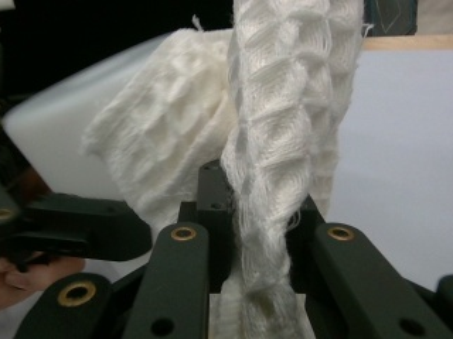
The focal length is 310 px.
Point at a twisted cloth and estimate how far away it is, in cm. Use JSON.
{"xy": [254, 112], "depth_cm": 7.9}
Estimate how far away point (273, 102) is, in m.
0.077
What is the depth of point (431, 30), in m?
1.806
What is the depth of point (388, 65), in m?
0.350
